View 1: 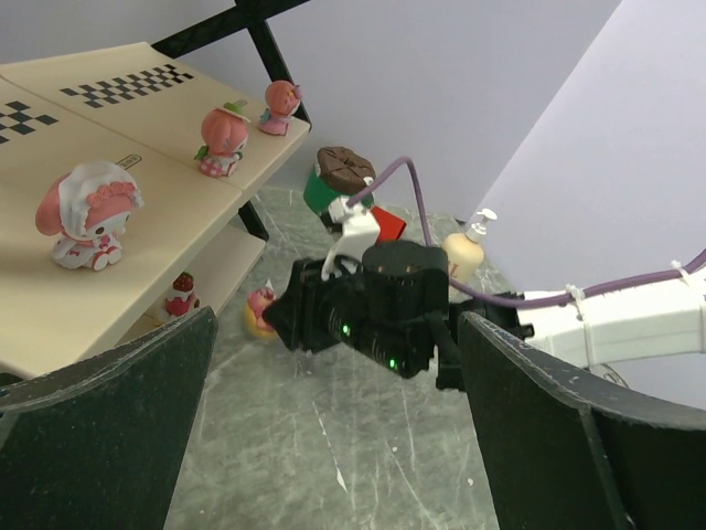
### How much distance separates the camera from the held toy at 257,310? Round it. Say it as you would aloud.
Fifty-four centimetres

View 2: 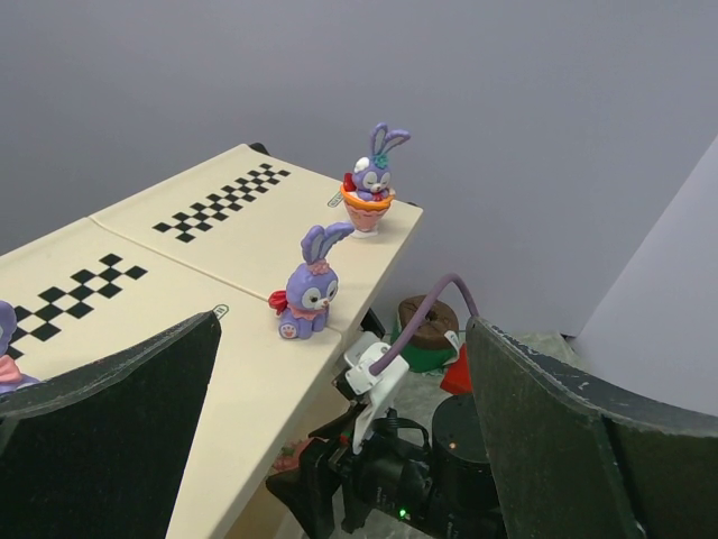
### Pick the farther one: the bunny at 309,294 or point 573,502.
The bunny at 309,294

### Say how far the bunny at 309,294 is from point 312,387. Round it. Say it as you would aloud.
Six centimetres

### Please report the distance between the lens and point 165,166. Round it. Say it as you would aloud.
Seventy-three centimetres

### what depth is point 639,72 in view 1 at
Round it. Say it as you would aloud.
Eighty-three centimetres

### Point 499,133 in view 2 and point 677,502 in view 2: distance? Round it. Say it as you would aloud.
Seventy-six centimetres

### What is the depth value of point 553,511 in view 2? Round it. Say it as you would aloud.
Eight centimetres

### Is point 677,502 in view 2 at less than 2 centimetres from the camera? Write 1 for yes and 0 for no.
0

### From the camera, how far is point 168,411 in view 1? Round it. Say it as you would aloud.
Eleven centimetres

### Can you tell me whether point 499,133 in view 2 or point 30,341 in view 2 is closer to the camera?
Point 30,341 in view 2

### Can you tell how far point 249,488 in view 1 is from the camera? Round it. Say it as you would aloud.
Forty-three centimetres

